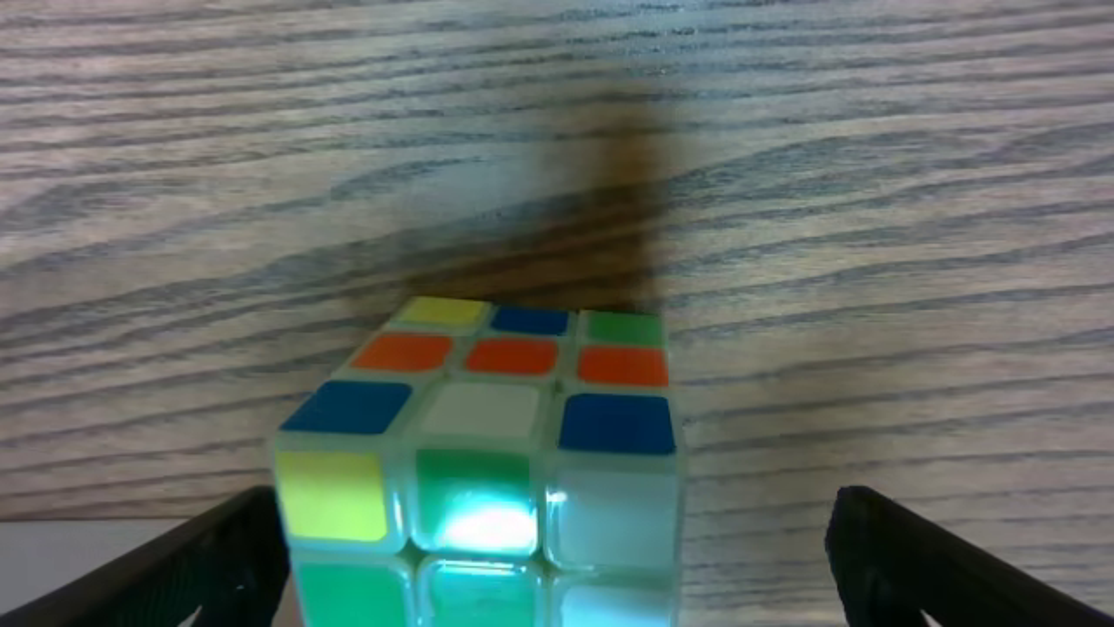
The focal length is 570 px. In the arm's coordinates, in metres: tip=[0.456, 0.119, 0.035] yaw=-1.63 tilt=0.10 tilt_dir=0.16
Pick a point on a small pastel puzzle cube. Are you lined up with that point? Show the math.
Small pastel puzzle cube: at (481, 450)
Going straight down, the gripper lands at: (550, 518)
Offset right in the picture ≈ -0.008 m
Offset up in the picture ≈ 0.023 m
Picture right, in the arm's axes = (cos(yaw), sin(yaw)) = (cos(-1.63), sin(-1.63)) = (-0.059, -0.998)
Picture up, in the arm's axes = (-sin(yaw), cos(yaw)) = (0.998, -0.059)
Move = offset right × picture right + offset up × picture up = -0.008 × (-0.059, -0.998) + 0.023 × (0.998, -0.059) = (0.023, 0.007) m
New position = tip + move = (0.456, 0.119) + (0.023, 0.007) = (0.479, 0.126) m
Length of the move = √(0.023² + 0.007²) = 0.024 m
Lined up (within 0.02 m)? 0.024 ≥ 0.02, so no
